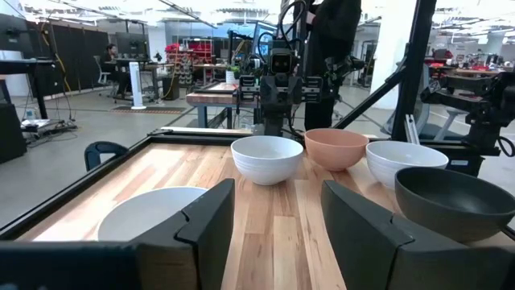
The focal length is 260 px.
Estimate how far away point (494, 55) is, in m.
3.94
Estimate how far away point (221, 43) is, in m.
5.06
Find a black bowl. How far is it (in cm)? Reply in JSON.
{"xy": [465, 213], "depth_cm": 33.8}
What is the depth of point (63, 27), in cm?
437.1
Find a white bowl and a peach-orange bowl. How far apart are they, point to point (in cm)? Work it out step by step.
White bowl: at (276, 163), depth ≈ 47.7 cm
Peach-orange bowl: at (327, 147), depth ≈ 56.7 cm
Offset in the image plane ≈ 12.1 cm
Depth offset = 56.7 - 47.7 = 9.0 cm
Straight-line distance = sqrt(offset in the image plane^2 + depth offset^2) = sqrt(12.1^2 + 9.0^2) = 15.1 cm
